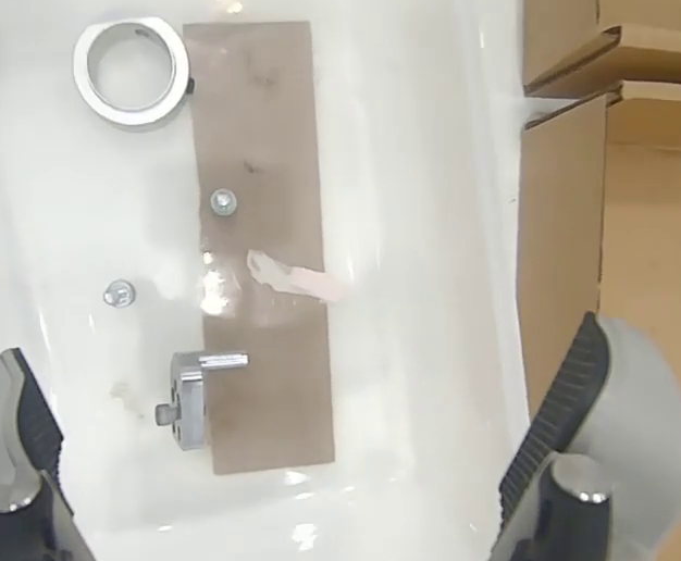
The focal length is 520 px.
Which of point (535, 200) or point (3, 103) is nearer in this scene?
point (3, 103)

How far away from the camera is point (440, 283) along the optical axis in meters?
0.277

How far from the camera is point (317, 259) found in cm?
26.0

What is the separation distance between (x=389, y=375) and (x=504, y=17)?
187 millimetres

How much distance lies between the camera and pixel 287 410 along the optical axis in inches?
10.23

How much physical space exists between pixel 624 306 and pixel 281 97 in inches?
8.25

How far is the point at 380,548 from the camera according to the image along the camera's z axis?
0.906 feet

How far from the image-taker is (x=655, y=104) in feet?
0.738

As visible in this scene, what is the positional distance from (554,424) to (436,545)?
224 mm

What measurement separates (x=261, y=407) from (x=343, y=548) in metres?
0.091

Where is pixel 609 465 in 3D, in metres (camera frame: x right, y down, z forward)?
(0.044, 0.030, 0.088)

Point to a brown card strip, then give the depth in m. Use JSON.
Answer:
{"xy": [262, 120], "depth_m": 0.251}

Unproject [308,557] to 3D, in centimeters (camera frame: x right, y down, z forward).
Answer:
(-1.3, 14.7, 26.6)

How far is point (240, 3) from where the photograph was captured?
246mm

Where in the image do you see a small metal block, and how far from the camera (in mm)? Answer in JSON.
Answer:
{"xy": [189, 415], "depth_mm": 242}

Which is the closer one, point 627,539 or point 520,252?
point 627,539

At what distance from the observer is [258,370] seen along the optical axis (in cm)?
25.5

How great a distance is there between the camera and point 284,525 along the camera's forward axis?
0.262 m

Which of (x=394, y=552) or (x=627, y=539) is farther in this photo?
(x=394, y=552)

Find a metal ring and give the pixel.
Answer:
[89, 80]
